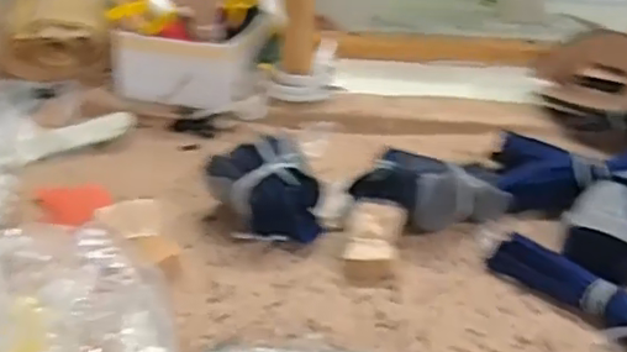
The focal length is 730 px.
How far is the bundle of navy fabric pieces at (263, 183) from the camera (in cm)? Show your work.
Edges: (207, 185), (321, 186)
Physical size ~ 12.1 cm
Size in pixels = sqrt((321 - 207)**2 + (186 - 185)**2) = 114 px
Distance from the camera = focal length * physical size / size in pixels = 730 * 12.1 / 114 = 77.5 cm
